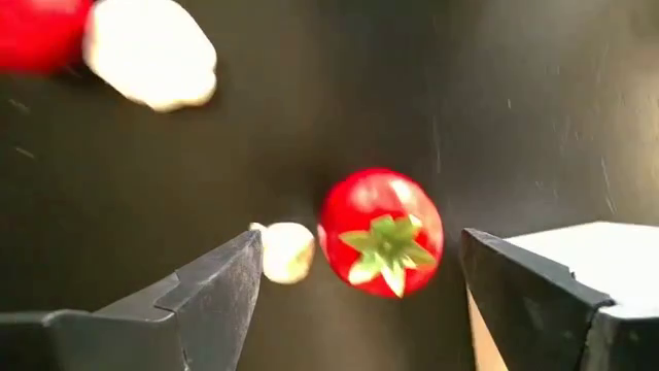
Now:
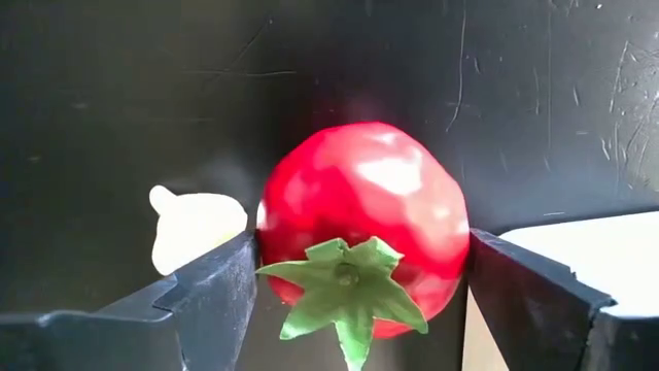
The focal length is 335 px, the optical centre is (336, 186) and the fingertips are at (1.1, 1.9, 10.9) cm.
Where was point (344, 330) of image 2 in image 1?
[386, 274]
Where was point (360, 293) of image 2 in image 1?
[391, 254]
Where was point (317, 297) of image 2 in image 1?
[369, 256]
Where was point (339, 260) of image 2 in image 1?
[383, 234]
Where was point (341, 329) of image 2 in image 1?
[385, 274]
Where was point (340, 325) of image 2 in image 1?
[384, 271]
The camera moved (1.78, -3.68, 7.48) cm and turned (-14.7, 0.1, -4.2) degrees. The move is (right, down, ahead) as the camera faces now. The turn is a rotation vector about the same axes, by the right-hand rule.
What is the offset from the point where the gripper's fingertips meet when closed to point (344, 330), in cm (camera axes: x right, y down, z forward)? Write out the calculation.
Match in image 1: (386, 274)
Lens distortion: small
With the camera's turn undone = (386, 274) rotated by (14.7, -0.1, 4.2) degrees = (380, 189)
Parallax in y = 189 − 330 = -141 px
Pixels from centre = 189 − 186 = 3 px
Depth = (focal length × move down − pixels from centre × move ahead) ÷ parallax = (335 × (-3.68) − 3 × 7.48) ÷ (-141) = (-1232.8 − 22.44) ÷ (-141) = -1255.24 ÷ (-141) = 8.9 cm
Right of the camera = (x − centre x) × depth ÷ focal length = (344 − 336) × 8.9 ÷ 335 = 0.2 cm
Down from the camera = (y − centre y) × depth ÷ focal length = (330 − 186) × 8.9 ÷ 335 = 3.8 cm
From the fingertips = (right, down, depth) − fingertips = (0.2, 3.8, 8.9) − (1.1, 1.9, 10.9) = (-0.9, 1.9, -2.0) cm
Between the fingers? maybe
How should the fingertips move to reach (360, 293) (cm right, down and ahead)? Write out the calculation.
Match in image 1: (391, 254)
Lens distortion: small
With the camera's turn undone = (391, 254) rotated by (14.7, -0.1, 4.2) degrees = (387, 171)
Parallax in y = 171 − 293 = -122 px
Pixels from centre = 171 − 186 = -15 px
Depth = (focal length × move down − pixels from centre × move ahead) ÷ parallax = (335 × (-3.68) − (-15) × 7.48) ÷ (-122) = (-1232.8 − (-112.2)) ÷ (-122) = -1120.6 ÷ (-122) = 9.2 cm
Right of the camera = (x − centre x) × depth ÷ focal length = (360 − 336) × 9.2 ÷ 335 = 0.7 cm
Down from the camera = (y − centre y) × depth ÷ focal length = (293 − 186) × 9.2 ÷ 335 = 2.9 cm
From the fingertips = (right, down, depth) − fingertips = (0.7, 2.9, 9.2) − (1.1, 1.9, 10.9) = (-0.4, 1.0, -1.7) cm
Between the fingers? yes
